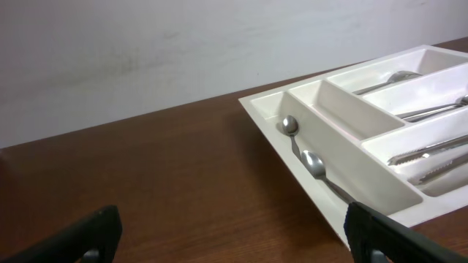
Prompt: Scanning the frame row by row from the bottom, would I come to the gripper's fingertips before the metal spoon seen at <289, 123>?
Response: Yes.

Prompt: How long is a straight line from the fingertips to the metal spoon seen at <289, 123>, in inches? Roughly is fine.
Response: 14 in from the fingertips.

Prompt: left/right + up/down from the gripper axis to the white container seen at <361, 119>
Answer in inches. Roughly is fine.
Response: Go 8 in right and 3 in down.

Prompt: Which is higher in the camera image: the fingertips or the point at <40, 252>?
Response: In the camera image, the fingertips appear higher than the point at <40, 252>.

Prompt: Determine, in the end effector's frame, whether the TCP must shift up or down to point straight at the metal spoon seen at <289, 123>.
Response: The gripper should go down.

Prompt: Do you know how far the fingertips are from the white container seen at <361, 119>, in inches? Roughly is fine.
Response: 14 in, roughly.

